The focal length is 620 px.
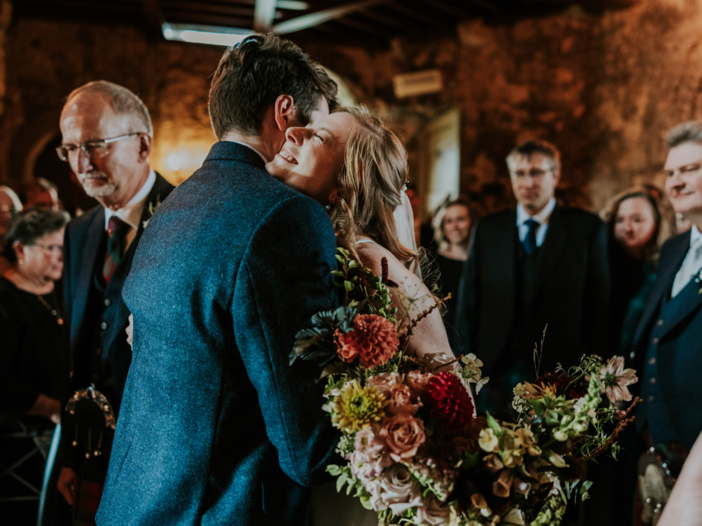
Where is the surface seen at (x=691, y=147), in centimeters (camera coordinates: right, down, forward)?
(155, -53, 282)

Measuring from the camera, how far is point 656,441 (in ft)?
8.76

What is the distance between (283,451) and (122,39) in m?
8.34

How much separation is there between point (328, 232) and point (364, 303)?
0.50ft

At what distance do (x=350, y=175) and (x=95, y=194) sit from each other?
118 cm

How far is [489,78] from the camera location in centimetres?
752

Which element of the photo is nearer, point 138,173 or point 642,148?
point 138,173

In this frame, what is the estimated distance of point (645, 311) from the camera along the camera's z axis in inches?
115

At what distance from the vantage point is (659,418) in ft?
8.72

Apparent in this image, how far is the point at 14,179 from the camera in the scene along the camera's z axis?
7920 millimetres

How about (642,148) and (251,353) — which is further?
(642,148)

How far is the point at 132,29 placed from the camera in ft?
27.0

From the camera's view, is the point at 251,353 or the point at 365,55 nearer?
the point at 251,353

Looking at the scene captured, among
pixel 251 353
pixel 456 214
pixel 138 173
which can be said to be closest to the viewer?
pixel 251 353

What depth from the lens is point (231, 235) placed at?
1.13 m

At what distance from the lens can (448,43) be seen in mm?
7920

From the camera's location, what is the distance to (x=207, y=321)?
1.16 m

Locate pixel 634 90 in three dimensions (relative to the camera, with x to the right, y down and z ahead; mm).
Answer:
(2817, -1715, 6147)

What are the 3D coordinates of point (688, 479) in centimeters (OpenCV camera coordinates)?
(56, 36, 102)

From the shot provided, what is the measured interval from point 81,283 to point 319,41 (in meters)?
7.33

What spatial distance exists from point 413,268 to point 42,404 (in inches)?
72.6

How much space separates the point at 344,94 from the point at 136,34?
9.70 ft

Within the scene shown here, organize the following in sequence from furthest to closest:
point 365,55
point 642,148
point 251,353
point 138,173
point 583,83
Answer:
point 365,55
point 583,83
point 642,148
point 138,173
point 251,353
